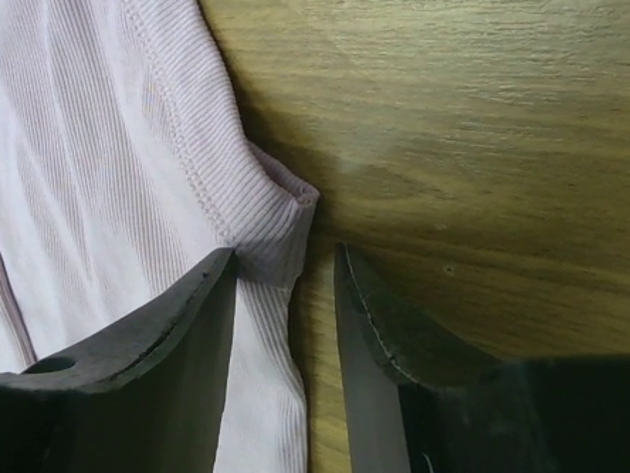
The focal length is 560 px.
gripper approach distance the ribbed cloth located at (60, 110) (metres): 0.069
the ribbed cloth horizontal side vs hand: left
